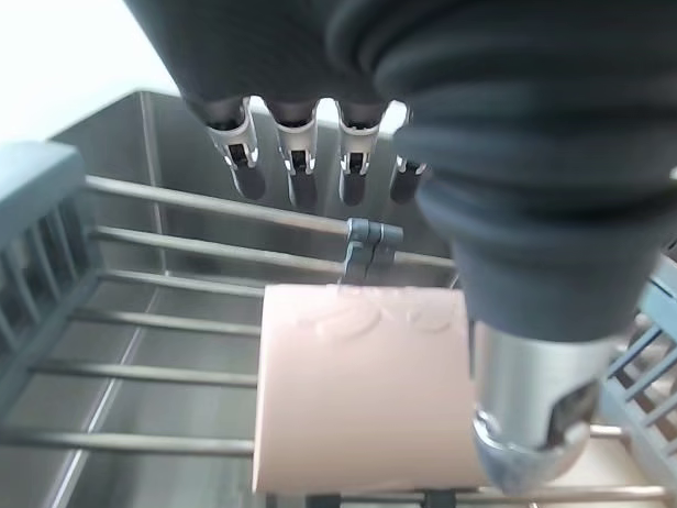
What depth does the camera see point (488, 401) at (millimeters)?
61 mm.

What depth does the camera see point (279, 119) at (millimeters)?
132 mm.

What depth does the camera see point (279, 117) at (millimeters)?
130 mm.

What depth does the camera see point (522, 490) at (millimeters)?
64 mm.

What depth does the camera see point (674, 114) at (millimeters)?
38 mm.

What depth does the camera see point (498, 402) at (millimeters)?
59 mm.

